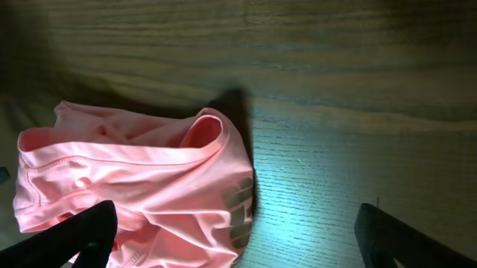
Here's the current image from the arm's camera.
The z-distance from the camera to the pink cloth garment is 201 mm.
